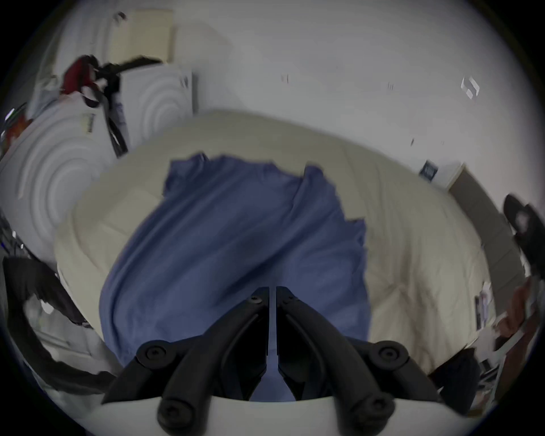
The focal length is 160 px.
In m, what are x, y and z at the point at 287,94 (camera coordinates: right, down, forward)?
(0.091, -0.789, 0.825)

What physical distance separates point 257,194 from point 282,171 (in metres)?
0.091

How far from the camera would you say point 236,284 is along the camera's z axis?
0.678 ft

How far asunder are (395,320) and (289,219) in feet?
0.977

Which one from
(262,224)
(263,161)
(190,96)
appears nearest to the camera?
(262,224)

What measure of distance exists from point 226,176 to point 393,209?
0.494 metres

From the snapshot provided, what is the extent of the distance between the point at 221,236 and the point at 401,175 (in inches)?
35.35

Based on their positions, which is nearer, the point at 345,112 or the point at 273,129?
the point at 273,129

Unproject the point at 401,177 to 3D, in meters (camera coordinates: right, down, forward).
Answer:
(0.672, -0.216, 0.647)

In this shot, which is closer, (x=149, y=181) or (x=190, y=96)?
(x=149, y=181)

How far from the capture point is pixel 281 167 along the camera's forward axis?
41.5 centimetres

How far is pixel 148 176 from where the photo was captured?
0.309 m

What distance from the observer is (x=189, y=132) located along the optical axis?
18.47 inches

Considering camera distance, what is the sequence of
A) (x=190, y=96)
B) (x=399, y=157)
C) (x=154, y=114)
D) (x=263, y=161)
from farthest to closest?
(x=399, y=157) → (x=190, y=96) → (x=154, y=114) → (x=263, y=161)

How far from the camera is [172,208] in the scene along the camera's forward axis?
0.262 meters

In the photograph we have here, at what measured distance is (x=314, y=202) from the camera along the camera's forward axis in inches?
13.30

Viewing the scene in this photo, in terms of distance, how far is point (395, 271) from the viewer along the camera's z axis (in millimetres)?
278

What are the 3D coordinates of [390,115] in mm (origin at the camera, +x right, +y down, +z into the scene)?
(775, -678, 730)

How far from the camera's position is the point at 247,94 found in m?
0.867

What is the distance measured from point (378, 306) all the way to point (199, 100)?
1470 mm

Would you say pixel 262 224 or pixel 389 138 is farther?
pixel 389 138

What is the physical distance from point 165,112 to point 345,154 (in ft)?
3.164

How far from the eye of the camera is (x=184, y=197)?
0.927ft
